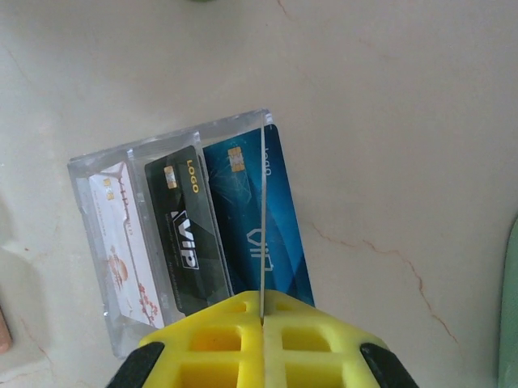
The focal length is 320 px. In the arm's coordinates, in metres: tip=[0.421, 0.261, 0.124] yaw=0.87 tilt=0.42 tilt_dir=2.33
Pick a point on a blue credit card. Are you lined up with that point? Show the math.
Blue credit card: pixel (232, 159)
Where the gripper would land: (256, 262)
Gap right in the image ≈ -0.010 m
Gap up in the image ≈ 0.046 m
Image right, in the arm's axes = (cos(yaw), sin(yaw)) = (cos(0.87), sin(0.87)) = (0.645, 0.764)
Image up, in the arm's axes = (-sin(yaw), cos(yaw)) = (-0.764, 0.645)
Move = gap right × image right + gap up × image up = -0.010 × (0.645, 0.764) + 0.046 × (-0.764, 0.645) = (-0.042, 0.022) m
New position = tip + move = (0.421, 0.261) + (-0.042, 0.022) = (0.379, 0.283) m
Distance to move = √((-0.042)² + 0.022²) = 0.047 m
Lined up (within 0.02 m)? 0.047 ≥ 0.02, so no
